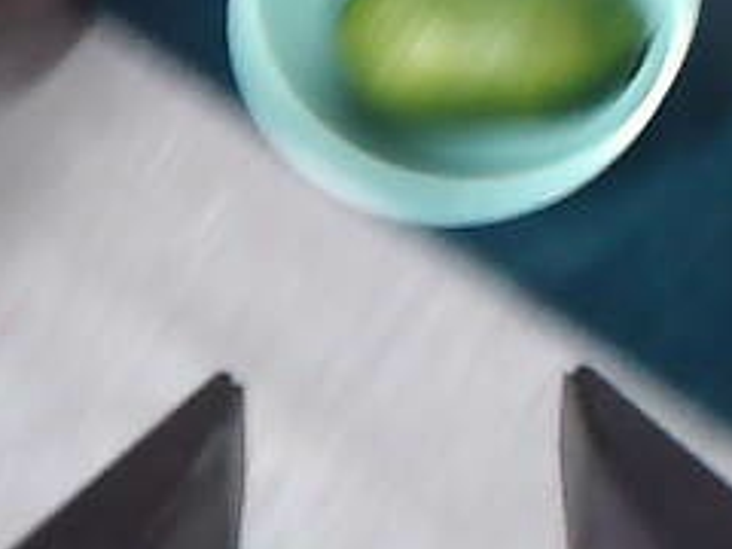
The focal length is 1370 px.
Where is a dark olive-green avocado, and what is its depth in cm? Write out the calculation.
Location: (465, 38)
Opposite edges: (336, 44), (644, 29)
Span in the image = √((644 - 336)² + (44 - 29)²) = 308 px
Real span ≈ 8.3 cm
Depth = focal length × real span / span in the image = 1370 × 8.3 / 308 = 36.9 cm
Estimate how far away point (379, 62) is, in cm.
36.6
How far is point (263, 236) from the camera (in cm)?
41.0
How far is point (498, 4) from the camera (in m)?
0.359
